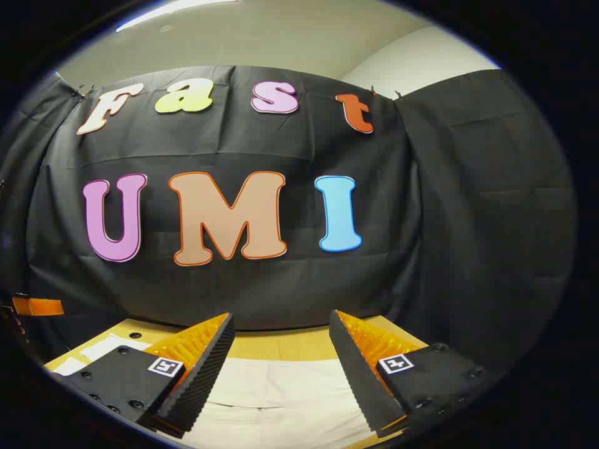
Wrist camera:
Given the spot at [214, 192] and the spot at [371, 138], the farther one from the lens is the spot at [371, 138].
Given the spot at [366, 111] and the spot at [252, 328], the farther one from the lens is the spot at [366, 111].
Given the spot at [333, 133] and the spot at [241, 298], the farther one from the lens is the spot at [333, 133].
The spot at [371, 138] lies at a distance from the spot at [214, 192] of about 27.5 in.
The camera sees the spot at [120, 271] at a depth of 16.3 in.
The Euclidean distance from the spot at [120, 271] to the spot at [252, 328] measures 19.1 in.
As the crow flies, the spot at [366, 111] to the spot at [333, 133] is 12.0 in.
